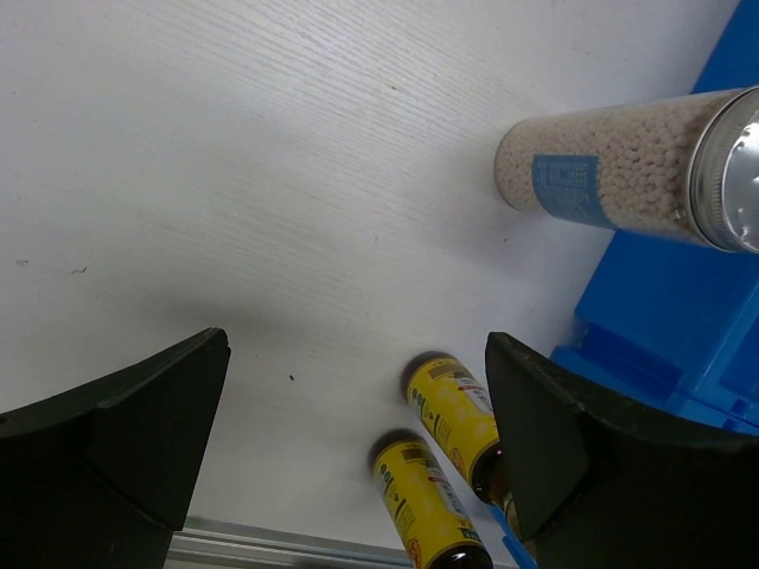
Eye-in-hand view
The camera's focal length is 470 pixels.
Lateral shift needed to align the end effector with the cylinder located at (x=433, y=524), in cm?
right 3.8
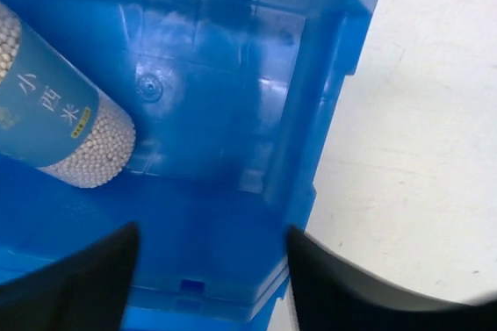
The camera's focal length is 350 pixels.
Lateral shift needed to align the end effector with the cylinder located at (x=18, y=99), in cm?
left 8.5
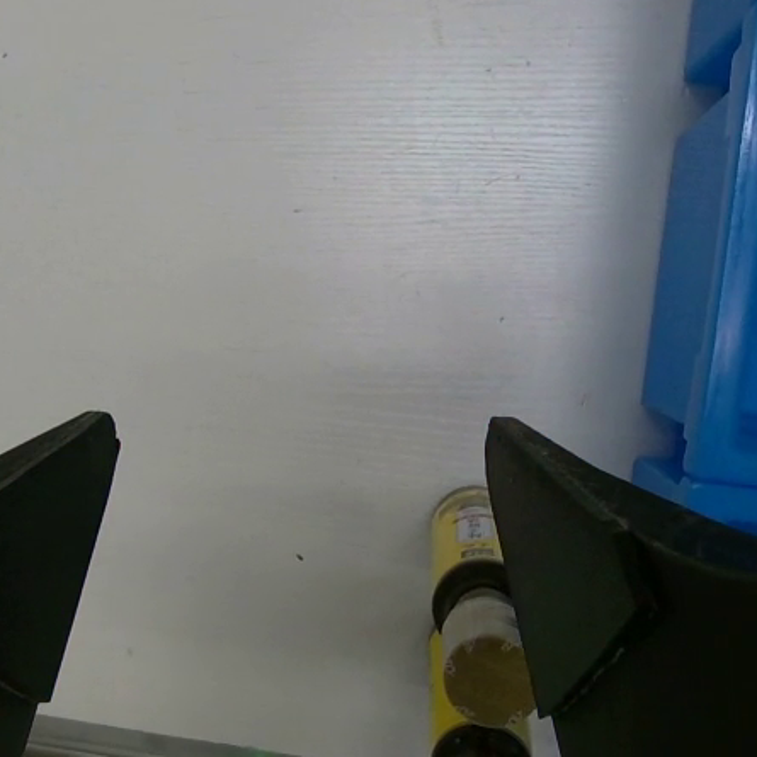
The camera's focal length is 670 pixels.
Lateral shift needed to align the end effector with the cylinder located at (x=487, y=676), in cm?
right 5.3
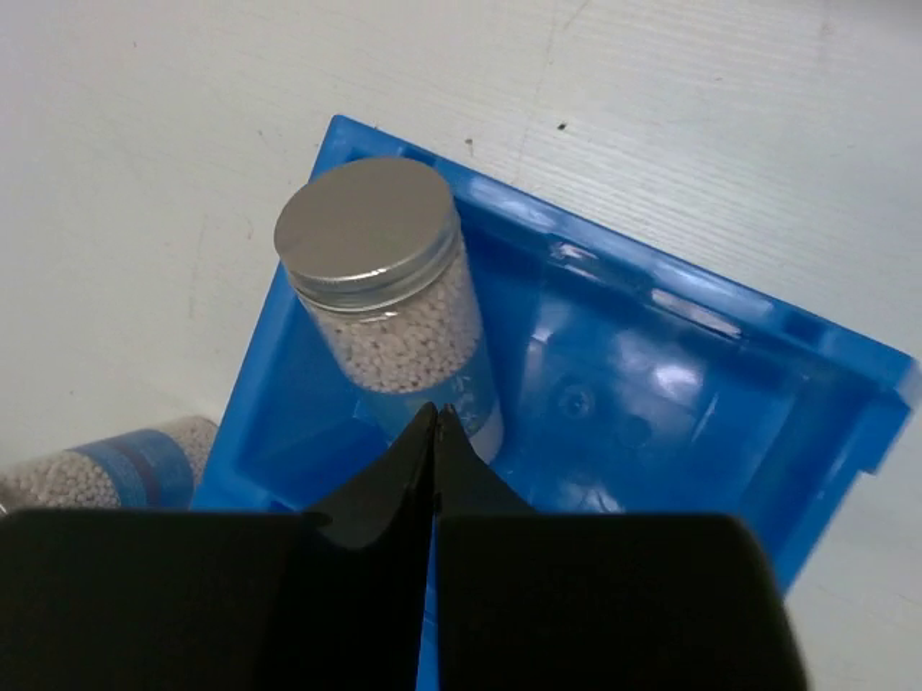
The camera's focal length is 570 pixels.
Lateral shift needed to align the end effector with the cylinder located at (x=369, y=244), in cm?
left 2.1
